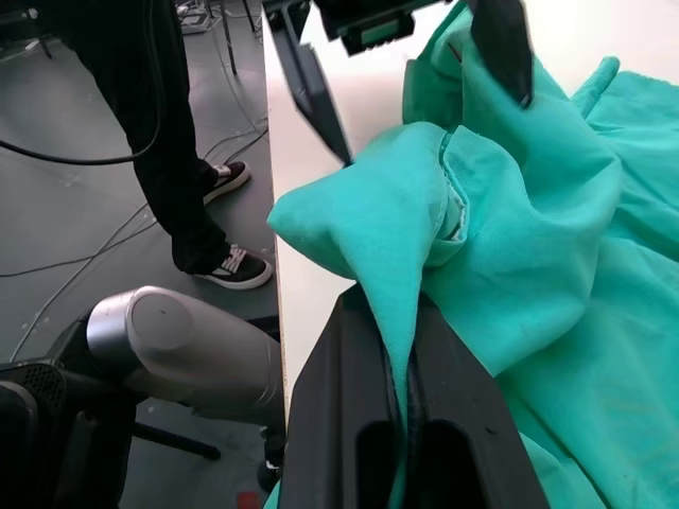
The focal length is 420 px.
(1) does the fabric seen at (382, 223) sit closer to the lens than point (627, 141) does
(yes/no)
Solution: yes
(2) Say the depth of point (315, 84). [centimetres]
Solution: around 17 centimetres
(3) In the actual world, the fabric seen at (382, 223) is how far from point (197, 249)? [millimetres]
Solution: around 1116 millimetres
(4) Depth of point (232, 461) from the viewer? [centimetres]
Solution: around 92 centimetres
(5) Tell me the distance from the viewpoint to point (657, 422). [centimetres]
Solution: around 11 centimetres
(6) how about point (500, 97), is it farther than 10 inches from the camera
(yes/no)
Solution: no
